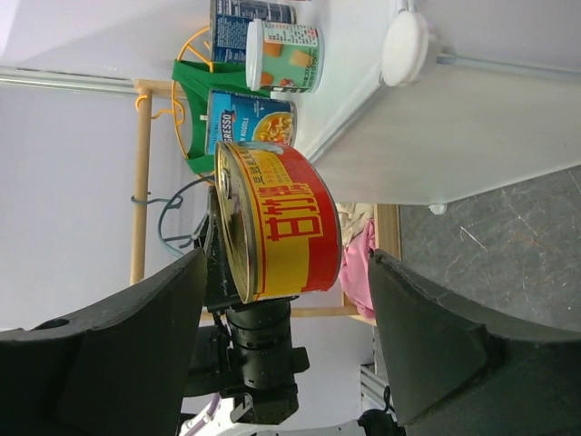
Point [286, 176] has a depth from the camera of 17.3 cm.
For point [39, 36] versus point [328, 393], the deeper object is point [328, 393].
Of point [577, 200] and point [157, 182], the camera is farther from point [157, 182].
The camera is separated from point [24, 218] by 82.6 cm.
Point [365, 183] sits 46.5 cm from the camera.
Measured point to point, point [577, 200] and point [157, 182] are 82.0 cm apart.
